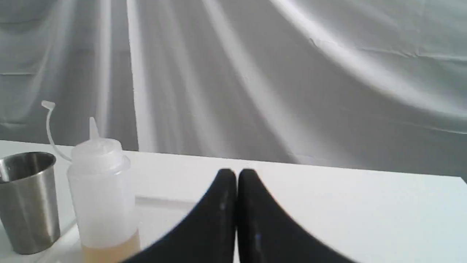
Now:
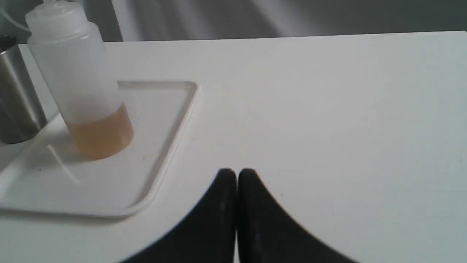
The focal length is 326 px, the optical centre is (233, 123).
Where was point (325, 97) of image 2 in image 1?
[327, 234]
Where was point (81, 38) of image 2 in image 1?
[115, 174]
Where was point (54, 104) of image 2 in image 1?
[71, 214]
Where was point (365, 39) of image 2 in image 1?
[364, 174]
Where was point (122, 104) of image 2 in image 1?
[136, 231]
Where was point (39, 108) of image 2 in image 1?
[57, 221]
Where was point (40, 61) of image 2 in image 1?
[75, 191]
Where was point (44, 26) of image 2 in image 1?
[86, 164]
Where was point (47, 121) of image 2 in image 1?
[61, 233]
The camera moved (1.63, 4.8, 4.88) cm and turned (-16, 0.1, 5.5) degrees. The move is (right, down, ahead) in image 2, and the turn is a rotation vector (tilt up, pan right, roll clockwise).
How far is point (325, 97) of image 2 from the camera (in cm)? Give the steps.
Same point in image 1: (327, 234)
Lens distortion: small
Corrected for the turn = (327, 234) rotated by (16, -0.1, -5.5) degrees = (327, 130)
Parallax in y = 130 - 97 = 33 px
Pixels from centre = 130 - 123 = 7 px
Depth = (focal length * move down - pixels from centre * move ahead) / parallax = (326 * 4.8 - 7 * 4.88) / 33 = (1564.8 - 34.16) / 33 = 1530.64 / 33 = 46.4 cm
